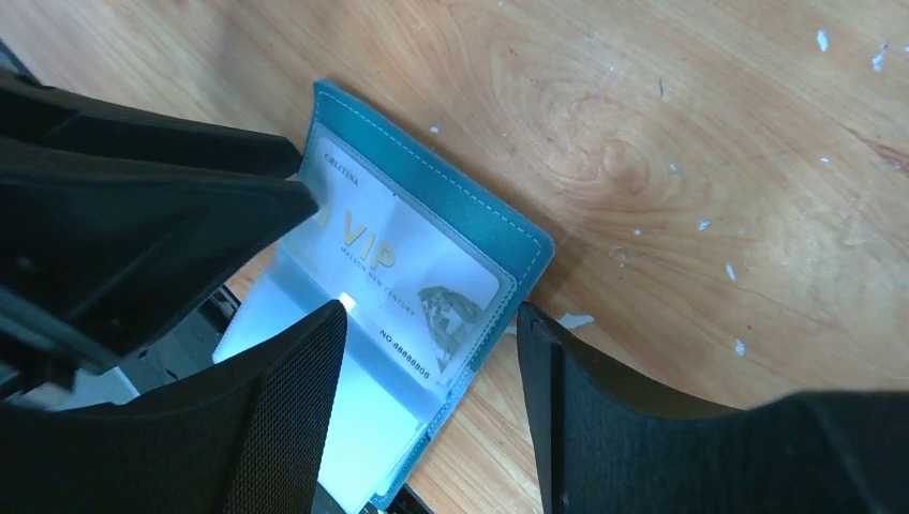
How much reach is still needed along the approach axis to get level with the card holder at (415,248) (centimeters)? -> 2.2
